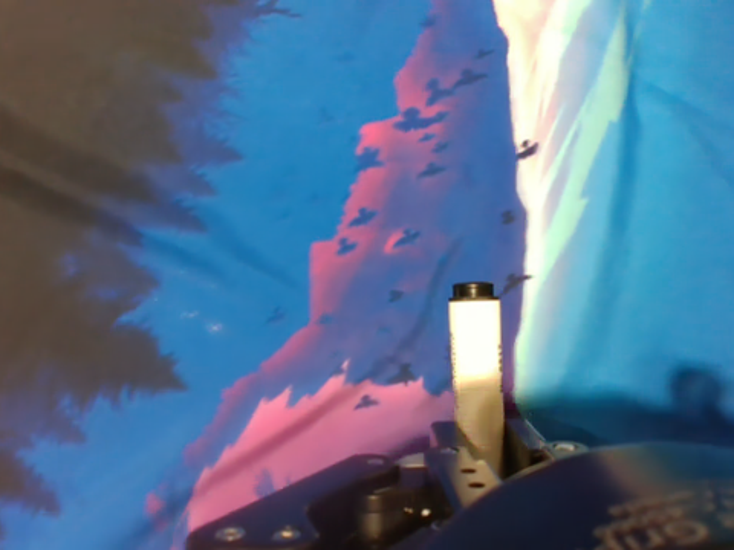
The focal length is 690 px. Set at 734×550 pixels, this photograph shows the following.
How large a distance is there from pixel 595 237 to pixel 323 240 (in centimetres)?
15.8

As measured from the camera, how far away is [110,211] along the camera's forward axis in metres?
0.38

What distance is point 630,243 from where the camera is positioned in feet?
1.33

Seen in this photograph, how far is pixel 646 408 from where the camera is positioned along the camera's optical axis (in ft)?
1.30

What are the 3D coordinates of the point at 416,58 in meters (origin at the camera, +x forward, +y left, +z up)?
(0.410, -0.029, 0.128)

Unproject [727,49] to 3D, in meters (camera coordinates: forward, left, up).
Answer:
(0.429, -0.222, 0.139)

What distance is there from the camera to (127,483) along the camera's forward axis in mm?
366

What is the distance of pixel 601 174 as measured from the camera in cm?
40.8

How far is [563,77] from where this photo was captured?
414 millimetres

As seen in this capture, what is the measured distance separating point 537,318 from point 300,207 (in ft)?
0.49

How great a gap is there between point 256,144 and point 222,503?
199 millimetres

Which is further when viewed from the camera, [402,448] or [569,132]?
[569,132]

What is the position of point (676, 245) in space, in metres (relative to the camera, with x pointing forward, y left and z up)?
(0.410, -0.183, 0.018)

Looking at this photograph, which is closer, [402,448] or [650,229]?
[402,448]

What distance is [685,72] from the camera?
1.393 feet

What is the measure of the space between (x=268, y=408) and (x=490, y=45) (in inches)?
9.78

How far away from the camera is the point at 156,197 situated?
15.17 inches

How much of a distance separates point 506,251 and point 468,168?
0.05 metres

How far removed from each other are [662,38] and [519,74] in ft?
0.31

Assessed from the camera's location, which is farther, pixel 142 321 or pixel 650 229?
pixel 650 229

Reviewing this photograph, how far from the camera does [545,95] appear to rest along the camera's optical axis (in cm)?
41.2
